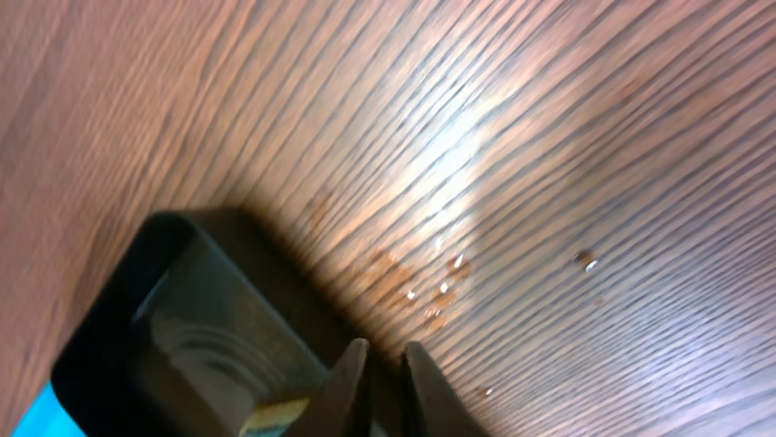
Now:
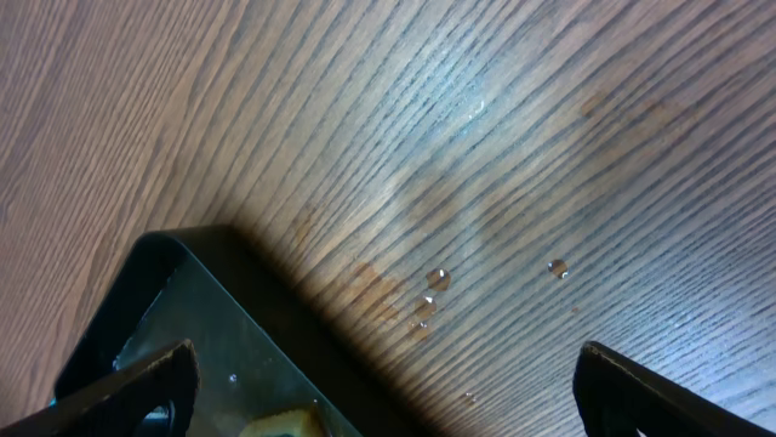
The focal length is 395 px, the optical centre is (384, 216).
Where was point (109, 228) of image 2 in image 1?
[112, 208]
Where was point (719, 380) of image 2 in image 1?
[746, 377]
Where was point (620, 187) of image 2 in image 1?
[654, 177]
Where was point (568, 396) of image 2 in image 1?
[586, 390]
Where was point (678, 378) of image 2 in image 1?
[702, 374]
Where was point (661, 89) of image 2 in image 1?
[704, 75]
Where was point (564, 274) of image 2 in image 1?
[590, 265]
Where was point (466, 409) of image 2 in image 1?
[481, 401]
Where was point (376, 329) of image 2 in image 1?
[391, 317]
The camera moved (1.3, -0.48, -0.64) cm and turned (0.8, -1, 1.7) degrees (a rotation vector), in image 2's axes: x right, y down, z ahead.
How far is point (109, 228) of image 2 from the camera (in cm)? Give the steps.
Match in image 1: (112, 208)
Lens distortion: small
Without the rotation = (112, 208) rotated by (-0.8, 1, -1.7) degrees = (122, 221)
Shift in x = 122 - 109 = 13 px
Pixels from centre = 122 - 384 = -262 px
Depth = (focal length * move right - pixels from centre * move ahead) / shift = (395 * 1.3 - (-262) * (-0.64)) / 13 = (513.5 - 167.68) / 13 = 345.82 / 13 = 26.6 cm
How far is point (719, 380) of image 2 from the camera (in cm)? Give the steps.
Match in image 1: (746, 377)
Lens distortion: small
Without the rotation = (746, 377) rotated by (-0.8, 1, -1.7) degrees = (766, 375)
Shift in x = 766 - 719 = 47 px
Pixels from centre = 766 - 384 = 382 px
Depth = (focal length * move right - pixels from centre * move ahead) / shift = (395 * 1.3 - 382 * (-0.64)) / 47 = (513.5 - (-244.48)) / 47 = 757.98 / 47 = 16.1 cm
